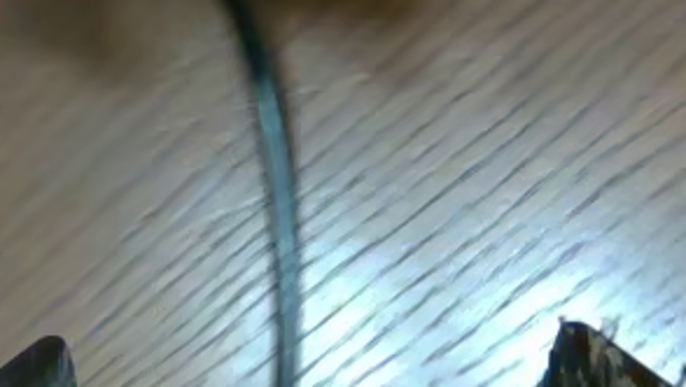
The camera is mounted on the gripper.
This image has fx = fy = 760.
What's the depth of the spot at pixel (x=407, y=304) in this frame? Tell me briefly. Approximately 14.7 cm.
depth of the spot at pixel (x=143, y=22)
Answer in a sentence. That's 12.4 cm.
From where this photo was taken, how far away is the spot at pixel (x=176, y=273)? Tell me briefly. 14.3 cm.
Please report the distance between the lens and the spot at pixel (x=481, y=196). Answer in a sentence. The depth is 13.8 cm.
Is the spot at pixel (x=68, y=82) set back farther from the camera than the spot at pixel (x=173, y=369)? No
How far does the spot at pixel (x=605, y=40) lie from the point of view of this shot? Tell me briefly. Estimated at 12.7 cm.
